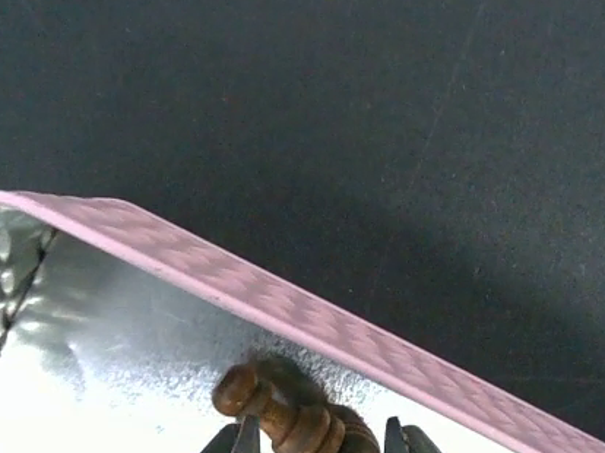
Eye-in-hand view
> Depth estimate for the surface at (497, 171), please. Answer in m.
0.131 metres
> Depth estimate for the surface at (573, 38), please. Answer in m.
0.130 metres
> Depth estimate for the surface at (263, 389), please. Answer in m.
0.117 metres
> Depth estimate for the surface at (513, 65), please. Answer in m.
0.131 metres
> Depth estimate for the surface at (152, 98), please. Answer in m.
0.134 metres
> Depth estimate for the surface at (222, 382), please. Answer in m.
0.117 metres
